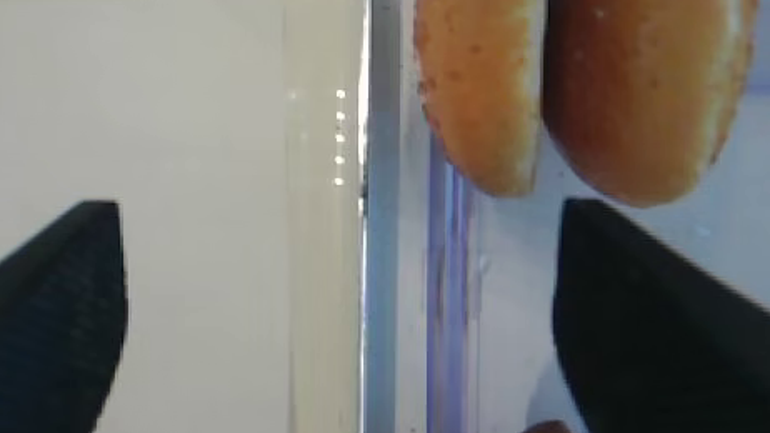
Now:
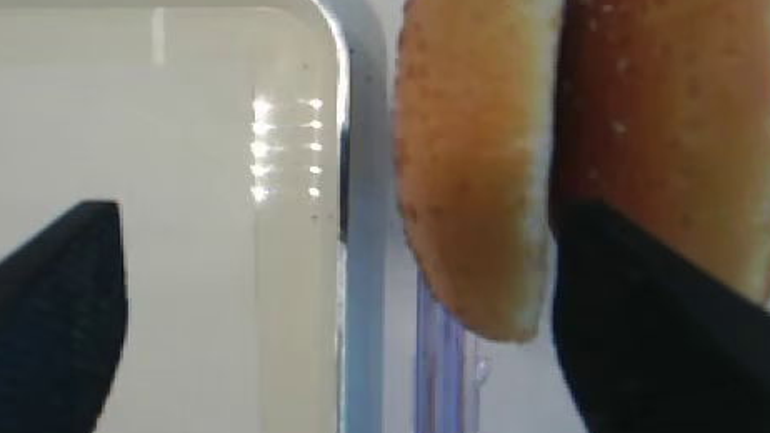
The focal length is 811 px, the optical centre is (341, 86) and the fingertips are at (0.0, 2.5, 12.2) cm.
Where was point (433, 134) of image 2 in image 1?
[449, 10]
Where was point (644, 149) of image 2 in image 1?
[619, 28]
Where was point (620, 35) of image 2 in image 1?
out of view
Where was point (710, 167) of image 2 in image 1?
[672, 38]
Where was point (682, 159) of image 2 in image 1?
[650, 32]
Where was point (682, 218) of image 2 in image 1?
[648, 81]
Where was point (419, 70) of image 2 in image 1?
out of view
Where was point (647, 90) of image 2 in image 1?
out of view
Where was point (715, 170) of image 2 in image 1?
[676, 41]
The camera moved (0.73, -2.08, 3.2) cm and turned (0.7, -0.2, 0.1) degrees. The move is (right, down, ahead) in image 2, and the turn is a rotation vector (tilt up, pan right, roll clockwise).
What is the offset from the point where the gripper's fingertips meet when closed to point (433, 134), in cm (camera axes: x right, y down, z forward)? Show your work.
Match in image 1: (449, 10)
Lens distortion: small
With the camera's turn undone = (449, 10) rotated by (-0.7, 0.2, -0.1) degrees = (452, 20)
Parallax in y = 20 - 134 = -114 px
Pixels from centre = 20 - 86 = -66 px
Depth = (focal length * move down - pixels from centre * move ahead) / parallax = (811 * (-2.08) - (-66) * 3.2) / (-114) = (-1686.88 - (-211.2)) / (-114) = -1475.68 / (-114) = 12.9 cm
Right of the camera = (x - centre x) * depth / focal length = (433 - 341) * 12.9 / 811 = 1.5 cm
Down from the camera = (y - centre y) * depth / focal length = (134 - 86) * 12.9 / 811 = 0.8 cm
From the fingertips = (right, down, depth) - fingertips = (1.5, 0.8, 12.9) - (0.0, 2.5, 12.2) = (1.5, -1.7, 0.7) cm
Between the fingers? maybe
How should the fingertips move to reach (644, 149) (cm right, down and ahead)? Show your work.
Match in image 1: (619, 28)
Lens distortion: small
With the camera's turn undone = (619, 28) rotated by (-0.7, 0.2, -0.1) degrees = (622, 37)
Parallax in y = 37 - 149 = -112 px
Pixels from centre = 37 - 86 = -49 px
Depth = (focal length * move down - pixels from centre * move ahead) / parallax = (811 * (-2.08) - (-49) * 3.2) / (-112) = (-1686.88 - (-156.8)) / (-112) = -1530.08 / (-112) = 13.7 cm
Right of the camera = (x - centre x) * depth / focal length = (644 - 341) * 13.7 / 811 = 5.1 cm
Down from the camera = (y - centre y) * depth / focal length = (149 - 86) * 13.7 / 811 = 1.1 cm
From the fingertips = (right, down, depth) - fingertips = (5.1, 1.1, 13.7) - (0.0, 2.5, 12.2) = (5.1, -1.4, 1.5) cm
Between the fingers? no
